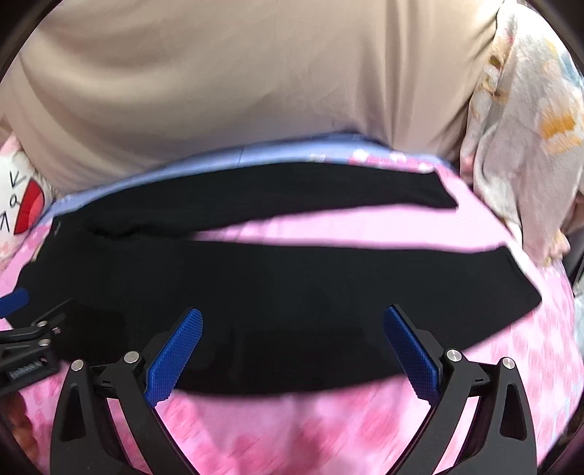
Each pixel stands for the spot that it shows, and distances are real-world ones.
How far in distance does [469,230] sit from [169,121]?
0.583 m

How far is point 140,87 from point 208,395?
1.587 feet

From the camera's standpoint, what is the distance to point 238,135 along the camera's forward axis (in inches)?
17.16

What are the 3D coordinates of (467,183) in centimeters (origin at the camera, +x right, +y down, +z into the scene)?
(41.4, -14.3, 40.2)

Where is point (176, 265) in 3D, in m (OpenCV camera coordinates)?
(-0.141, 0.026, 0.247)

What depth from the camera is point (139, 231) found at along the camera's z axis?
0.931 feet

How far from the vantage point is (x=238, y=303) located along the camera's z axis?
8.30 inches

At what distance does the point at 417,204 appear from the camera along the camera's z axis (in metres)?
0.335

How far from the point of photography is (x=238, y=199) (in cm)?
33.9

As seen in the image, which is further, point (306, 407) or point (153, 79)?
point (153, 79)

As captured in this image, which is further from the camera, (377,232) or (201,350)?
(377,232)

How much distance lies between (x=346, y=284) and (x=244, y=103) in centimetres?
36.5

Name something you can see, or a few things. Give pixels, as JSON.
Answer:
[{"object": "floral blanket", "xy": [522, 128]}]

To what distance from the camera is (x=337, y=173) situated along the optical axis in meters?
0.380

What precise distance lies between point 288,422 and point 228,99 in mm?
469

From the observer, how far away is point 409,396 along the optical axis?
0.138 meters

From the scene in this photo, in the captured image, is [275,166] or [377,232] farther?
[275,166]

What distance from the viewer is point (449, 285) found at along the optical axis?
0.211 m
